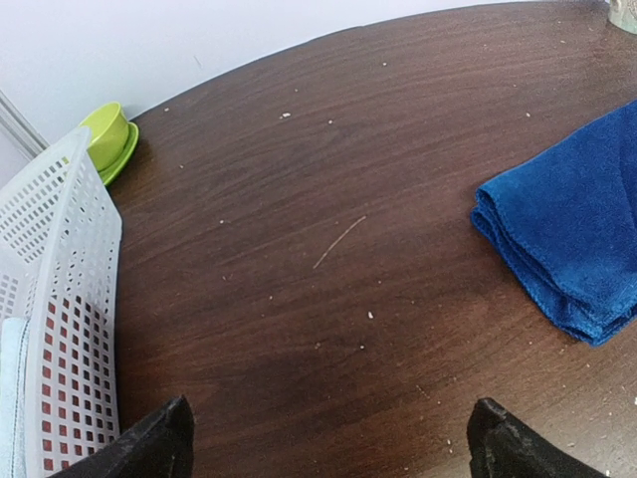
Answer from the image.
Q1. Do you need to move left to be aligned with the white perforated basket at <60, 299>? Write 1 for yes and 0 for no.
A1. 1

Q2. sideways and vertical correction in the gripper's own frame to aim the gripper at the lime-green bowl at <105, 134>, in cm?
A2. The gripper should go 27.6 cm to the left and 7.7 cm up.

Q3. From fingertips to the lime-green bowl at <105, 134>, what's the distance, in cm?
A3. 41.1 cm, roughly.

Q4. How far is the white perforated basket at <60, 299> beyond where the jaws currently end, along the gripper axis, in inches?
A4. The white perforated basket at <60, 299>: 2.9 in.

